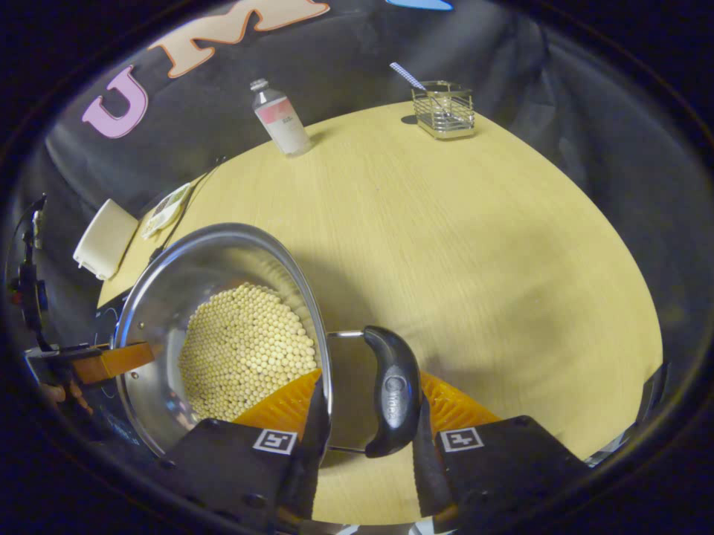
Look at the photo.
**Question:** Farther one, the spot at 245,188 or the spot at 334,183? Tell me briefly.
**Answer:** I think the spot at 245,188.

**Question:** Is the spot at 313,419 farther from the camera than the spot at 267,276, or is it the other way around? Tell me briefly.
**Answer:** The spot at 267,276 lies farther out.

**Question:** Which has the larger distance to the camera, the spot at 516,219 or the spot at 202,128? Tell me briefly.
**Answer:** It would be the spot at 202,128.

**Question:** Give the 3D distance separating the spot at 267,276 and the spot at 313,419. Report lengths in metres. Round it. Tell me briefly.
**Answer:** roughly 0.15m

**Question:** For this image, determine the depth of the spot at 457,314. Report lengths in metres. Round it. Tell me briefly.
**Answer:** Close to 0.17m.

